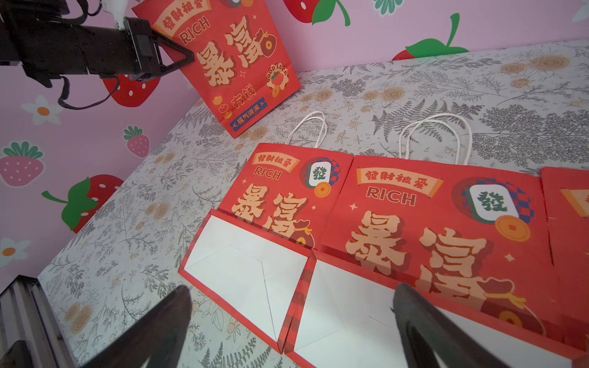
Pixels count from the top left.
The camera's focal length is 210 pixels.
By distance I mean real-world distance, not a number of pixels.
| spatial distance the spot at (483, 326) to the spot at (494, 67) | 39.1 centimeters |
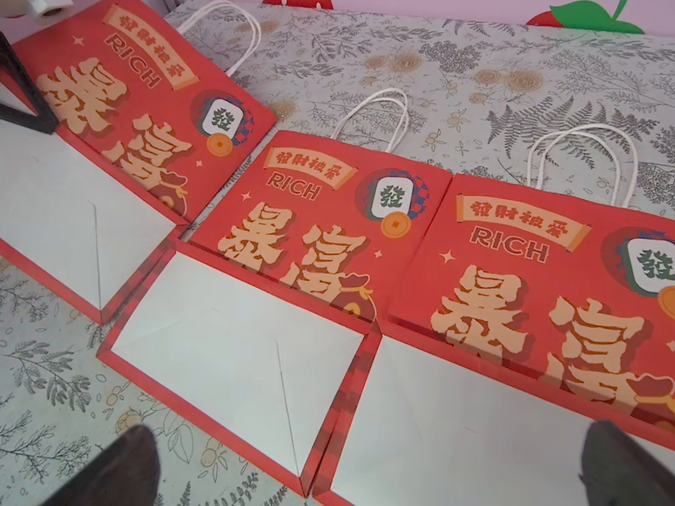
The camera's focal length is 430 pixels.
| spatial distance the spot at (550, 496) to the spot at (568, 406) | 4.6 centimeters |
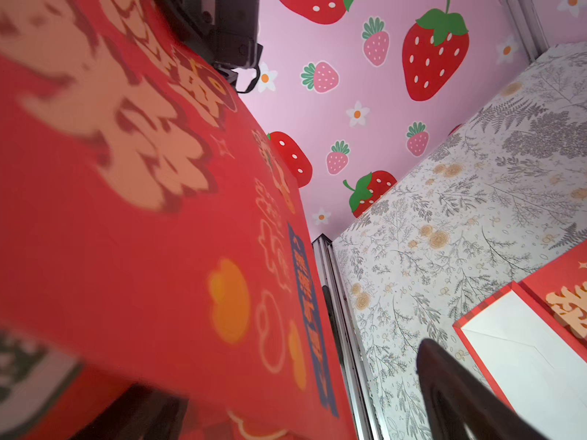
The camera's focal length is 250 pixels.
| spatial distance the spot at (396, 332) to the spot at (364, 69) | 57.8 centimeters |
